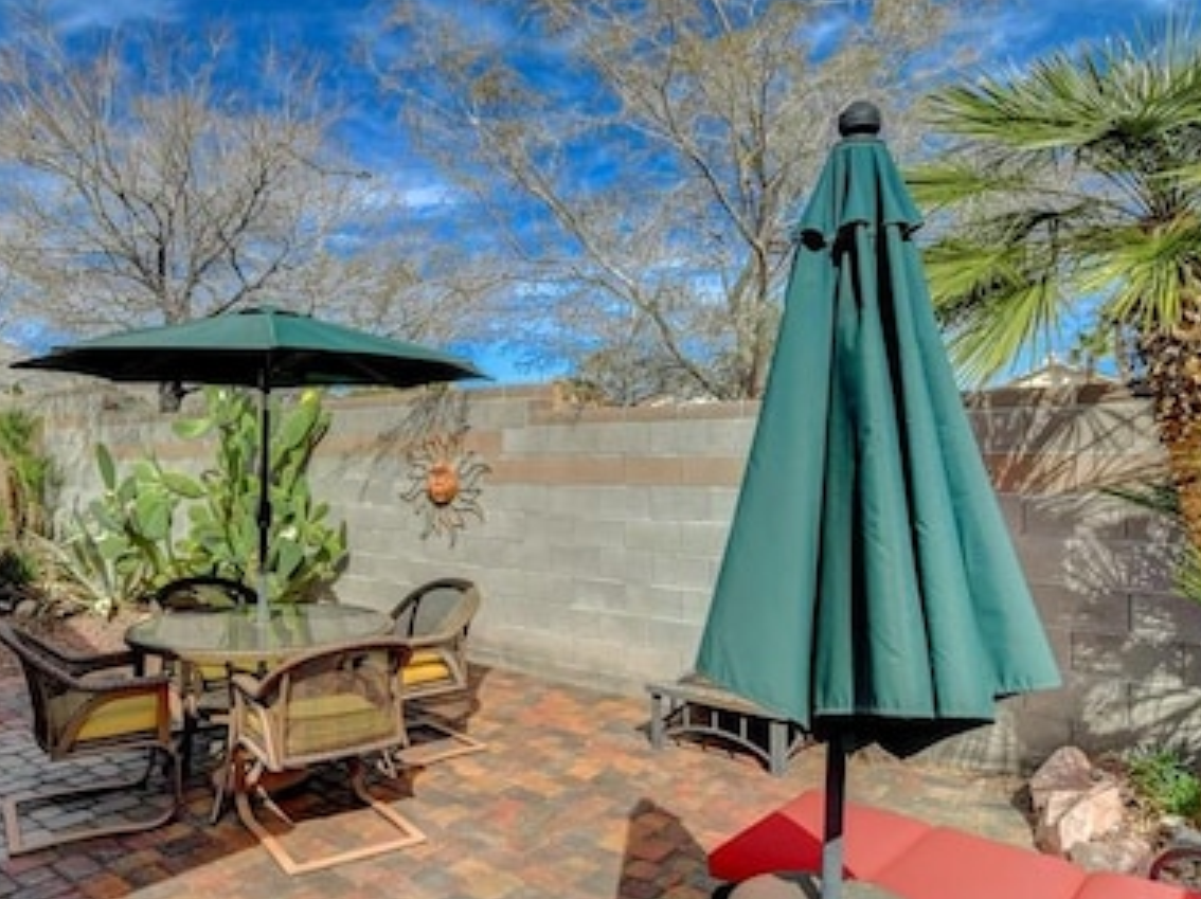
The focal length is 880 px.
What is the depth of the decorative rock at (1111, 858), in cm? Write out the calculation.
Endpoints: (1069, 850), (1153, 858)
True size ≈ 33.7 cm
Size in the image = sqrt((1153 - 1069)^2 + (858 - 850)^2) = 84 px
Distance = focal length * true size / size in the image = 880 * 33.7 / 84 = 353.0 cm
